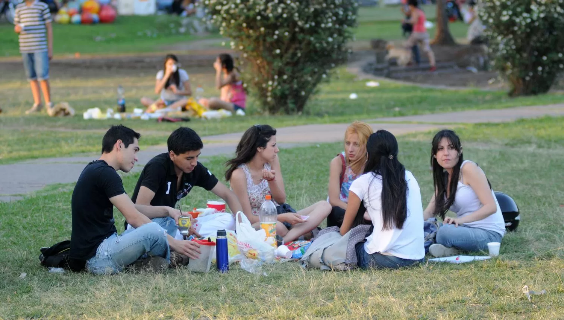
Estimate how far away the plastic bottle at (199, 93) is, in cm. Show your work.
Edges: (201, 86), (197, 100)
Actual size ~ 31.0 cm
Apparent size = sqrt((201 - 197)**2 + (100 - 86)**2) = 15 px
Focal length ~ 1460 px
Distance = focal length * actual size / apparent size = 1460 * 31.0 / 15 = 3017.3 cm
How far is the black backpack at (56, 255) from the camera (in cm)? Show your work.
Edges: (38, 256), (68, 256)
Actual size ~ 21.0 cm
Apparent size = 68 - 38 = 30 px
Distance = focal length * actual size / apparent size = 1460 * 21.0 / 30 = 1022.0 cm
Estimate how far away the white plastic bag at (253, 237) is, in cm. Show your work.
Edges: (238, 211), (268, 263)
Actual size ~ 44.0 cm
Apparent size = sqrt((268 - 238)**2 + (263 - 211)**2) = 60 px
Distance = focal length * actual size / apparent size = 1460 * 44.0 / 60 = 1070.7 cm
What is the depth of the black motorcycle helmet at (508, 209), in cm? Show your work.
Edges: (501, 192), (513, 231)
Actual size ~ 34.9 cm
Apparent size = sqrt((513 - 501)**2 + (231 - 192)**2) = 41 px
Distance = focal length * actual size / apparent size = 1460 * 34.9 / 41 = 1242.8 cm
